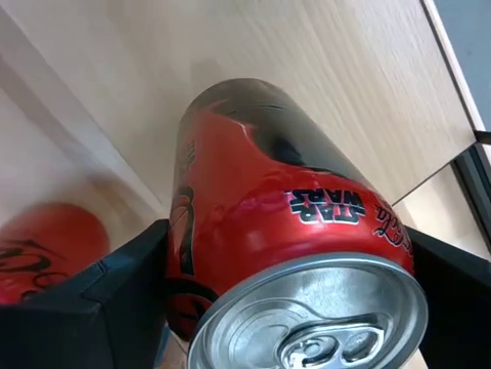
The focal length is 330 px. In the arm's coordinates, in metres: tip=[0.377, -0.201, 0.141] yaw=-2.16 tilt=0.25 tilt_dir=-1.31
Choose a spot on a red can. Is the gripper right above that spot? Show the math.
Red can: at (288, 239)
Where the gripper would land: (290, 238)
Gap right in the picture ~ -0.011 m
Gap up in the picture ~ 0.015 m
Picture right, in the arm's axes = (cos(yaw), sin(yaw)) = (cos(-2.16), sin(-2.16)) = (-0.556, -0.831)
Picture up, in the arm's axes = (-sin(yaw), cos(yaw)) = (0.831, -0.556)
Move = gap right * picture right + gap up * picture up = -0.011 * (-0.556, -0.831) + 0.015 * (0.831, -0.556) = (0.019, 0.001) m
Target = tip + move = (0.377, -0.201) + (0.019, 0.001) = (0.396, -0.200) m
Length of the move = sqrt(0.019**2 + 0.001**2) = 0.019 m
Lined up (within 0.02 m)? 0.019 < 0.02, so yes
